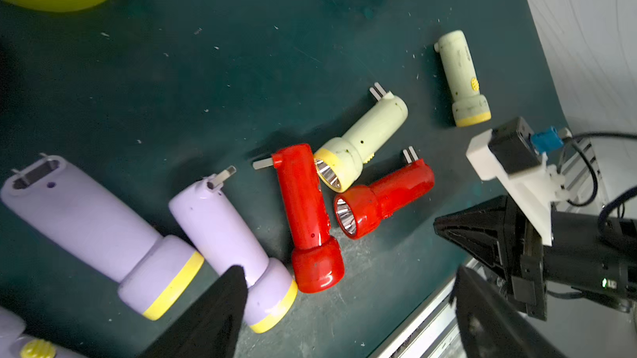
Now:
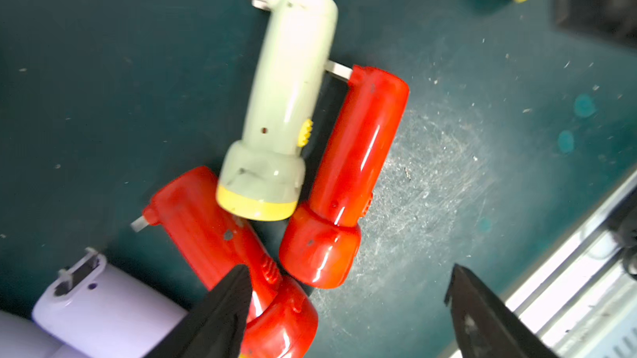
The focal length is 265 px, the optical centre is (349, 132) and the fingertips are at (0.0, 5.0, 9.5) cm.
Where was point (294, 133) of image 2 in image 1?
[369, 152]
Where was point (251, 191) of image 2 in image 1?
[347, 163]
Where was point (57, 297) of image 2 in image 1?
[208, 188]
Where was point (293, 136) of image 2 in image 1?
[368, 153]
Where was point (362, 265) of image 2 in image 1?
[362, 247]
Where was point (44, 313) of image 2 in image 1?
[191, 197]
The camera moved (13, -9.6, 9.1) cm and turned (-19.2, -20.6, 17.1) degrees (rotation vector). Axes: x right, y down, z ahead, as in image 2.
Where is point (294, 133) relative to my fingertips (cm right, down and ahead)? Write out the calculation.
Same point in image 1: (369, 152)
Lens distortion: small
With the camera's turn undone = (369, 152) rotated by (19.2, 20.6, -17.1) degrees = (466, 36)
Shift in x = 466 - 294 = 172 px
Pixels from centre = 466 - 349 = 117 px
Depth = (focal length · move right - pixels from centre · move ahead) / shift = (265 · 13 - 117 · 9.1) / 172 = (3445 - 1064.7) / 172 = 2380.3 / 172 = 13.8 cm
Right of the camera = (x - centre x) · depth / focal length = (294 - 349) · 13.8 / 265 = -2.9 cm
Down from the camera = (y - centre y) · depth / focal length = (133 - 132) · 13.8 / 265 = 0.1 cm
Offset = (right, down, depth) - fingertips = (-2.9, 0.1, 13.8) - (0.0, 5.0, 9.5) = (-2.9, -4.9, 4.3) cm
Between the fingers? no
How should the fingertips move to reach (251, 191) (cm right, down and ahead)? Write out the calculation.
Same point in image 1: (347, 163)
Lens distortion: small
With the camera's turn undone = (347, 163) rotated by (19.2, 20.6, -17.1) degrees = (443, 56)
Shift in x = 443 - 251 = 192 px
Pixels from centre = 443 - 349 = 94 px
Depth = (focal length · move right - pixels from centre · move ahead) / shift = (265 · 13 - 94 · 9.1) / 192 = (3445 - 855.4) / 192 = 2589.6 / 192 = 13.5 cm
Right of the camera ≈ -5.0 cm
Down from the camera ≈ 2.8 cm
Offset = (right, down, depth) - fingertips = (-5.0, 2.8, 13.5) - (0.0, 5.0, 9.5) = (-5.0, -2.2, 4.0) cm
Between the fingers? no
